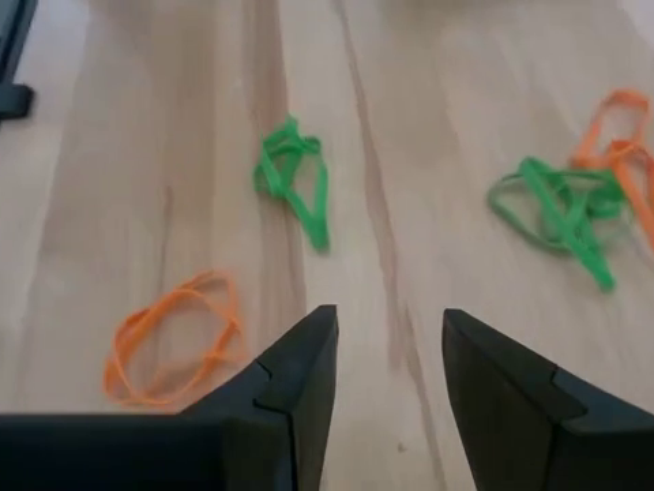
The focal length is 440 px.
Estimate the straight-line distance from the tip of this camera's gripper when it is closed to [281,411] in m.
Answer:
0.055

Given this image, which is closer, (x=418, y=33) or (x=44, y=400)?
(x=44, y=400)

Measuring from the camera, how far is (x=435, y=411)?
184 millimetres

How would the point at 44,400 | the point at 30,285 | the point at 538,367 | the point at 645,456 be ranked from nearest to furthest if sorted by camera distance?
the point at 645,456, the point at 538,367, the point at 44,400, the point at 30,285

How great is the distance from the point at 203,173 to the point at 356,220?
9.3cm

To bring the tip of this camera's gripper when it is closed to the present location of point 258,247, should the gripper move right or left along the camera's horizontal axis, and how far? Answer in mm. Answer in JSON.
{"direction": "left", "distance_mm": 52}

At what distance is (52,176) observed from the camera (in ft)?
0.870

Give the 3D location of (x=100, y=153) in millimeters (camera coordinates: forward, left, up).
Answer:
(270, 135, 55)

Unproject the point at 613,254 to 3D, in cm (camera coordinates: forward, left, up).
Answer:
(20.8, -14.1, -0.4)

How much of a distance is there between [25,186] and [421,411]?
0.825ft

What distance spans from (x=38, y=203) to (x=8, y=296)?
0.183 ft

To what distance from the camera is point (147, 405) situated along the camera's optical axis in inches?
7.76

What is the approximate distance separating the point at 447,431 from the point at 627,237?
133 mm

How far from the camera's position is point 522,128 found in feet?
0.816

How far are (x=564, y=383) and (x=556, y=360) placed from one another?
0.465 feet

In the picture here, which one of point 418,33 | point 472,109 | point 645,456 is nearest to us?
point 645,456

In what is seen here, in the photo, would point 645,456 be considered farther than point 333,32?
No

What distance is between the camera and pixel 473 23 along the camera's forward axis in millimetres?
294

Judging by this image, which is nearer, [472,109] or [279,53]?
[472,109]

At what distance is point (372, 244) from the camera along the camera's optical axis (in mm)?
224

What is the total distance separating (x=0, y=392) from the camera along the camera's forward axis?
207 mm

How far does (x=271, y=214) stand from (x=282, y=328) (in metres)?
0.063

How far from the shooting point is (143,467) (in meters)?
0.036

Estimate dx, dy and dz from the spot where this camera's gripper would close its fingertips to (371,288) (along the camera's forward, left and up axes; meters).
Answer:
(0.104, -0.005, -0.002)

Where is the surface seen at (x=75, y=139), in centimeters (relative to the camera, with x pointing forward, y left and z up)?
(27.7, 15.3, 6.5)

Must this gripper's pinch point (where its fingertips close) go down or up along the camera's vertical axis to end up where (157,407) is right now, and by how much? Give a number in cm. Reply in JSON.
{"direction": "down", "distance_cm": 5.2}

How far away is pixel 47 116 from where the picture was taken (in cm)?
28.9
